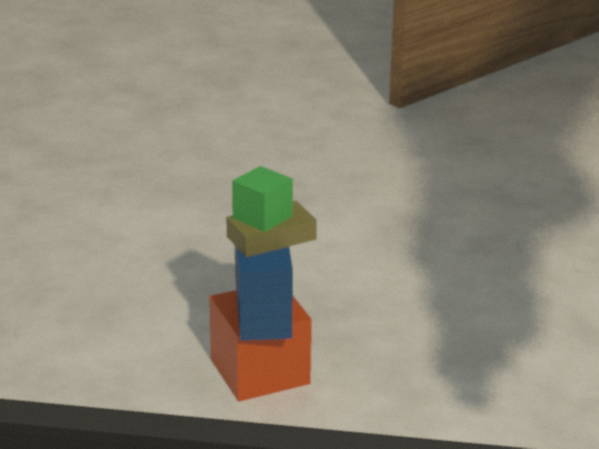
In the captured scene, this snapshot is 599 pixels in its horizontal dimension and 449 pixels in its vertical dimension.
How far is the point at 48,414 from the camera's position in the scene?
513 millimetres

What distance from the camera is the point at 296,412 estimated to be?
87.9 cm

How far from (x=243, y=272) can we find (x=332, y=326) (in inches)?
5.66

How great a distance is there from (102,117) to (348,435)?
78.3cm

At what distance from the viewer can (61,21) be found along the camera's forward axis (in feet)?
4.726

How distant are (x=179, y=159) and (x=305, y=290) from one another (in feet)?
0.743

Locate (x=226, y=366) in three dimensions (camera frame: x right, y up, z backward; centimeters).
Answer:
(-4.6, -8.9, -89.7)

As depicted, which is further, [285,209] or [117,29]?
[117,29]

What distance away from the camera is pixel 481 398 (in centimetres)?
89.2

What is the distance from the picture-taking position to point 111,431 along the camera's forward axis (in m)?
0.505

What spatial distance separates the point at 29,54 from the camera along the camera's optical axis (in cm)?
136.6

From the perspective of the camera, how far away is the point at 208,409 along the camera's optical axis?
2.888 ft

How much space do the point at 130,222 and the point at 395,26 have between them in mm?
308

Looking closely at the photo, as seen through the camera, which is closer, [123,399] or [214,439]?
[214,439]

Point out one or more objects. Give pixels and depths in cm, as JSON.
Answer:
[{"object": "cube", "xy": [262, 198], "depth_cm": 83.7}]

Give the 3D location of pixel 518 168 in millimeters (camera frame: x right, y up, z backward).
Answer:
(179, 46, -1168)

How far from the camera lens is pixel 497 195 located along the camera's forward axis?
1.128 meters

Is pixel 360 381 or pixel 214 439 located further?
pixel 360 381
